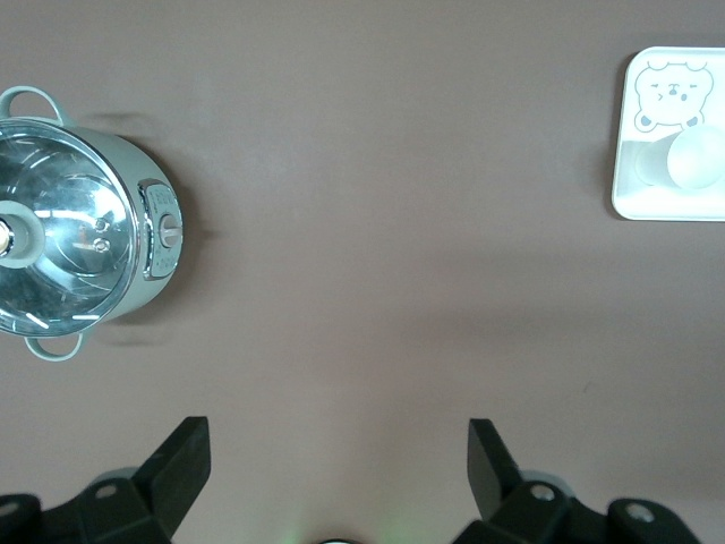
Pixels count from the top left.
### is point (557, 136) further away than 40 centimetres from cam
Yes

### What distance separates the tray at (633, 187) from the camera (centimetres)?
Its depth is about 59.6 centimetres.

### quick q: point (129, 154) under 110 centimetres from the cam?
Yes

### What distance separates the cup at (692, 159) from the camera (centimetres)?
Roughly 50.9 centimetres from the viewpoint.

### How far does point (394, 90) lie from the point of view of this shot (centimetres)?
It's 58.2 centimetres away.

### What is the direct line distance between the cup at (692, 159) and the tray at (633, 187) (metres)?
0.090 metres

